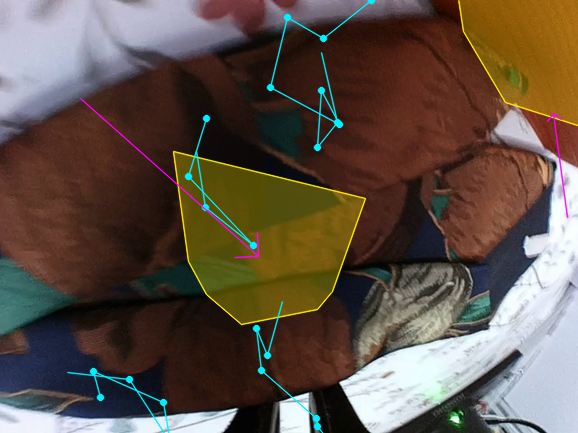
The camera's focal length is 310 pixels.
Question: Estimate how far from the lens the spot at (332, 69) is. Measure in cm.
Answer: 5.4

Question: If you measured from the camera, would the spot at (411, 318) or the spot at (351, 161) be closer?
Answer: spot at (351, 161)

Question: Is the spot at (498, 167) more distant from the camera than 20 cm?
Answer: nope

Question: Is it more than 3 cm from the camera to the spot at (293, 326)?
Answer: yep

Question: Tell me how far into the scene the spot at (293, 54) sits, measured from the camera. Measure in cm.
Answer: 5.1

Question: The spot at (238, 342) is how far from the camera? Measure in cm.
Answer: 7.1

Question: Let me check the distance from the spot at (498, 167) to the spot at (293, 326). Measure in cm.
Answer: 8.2

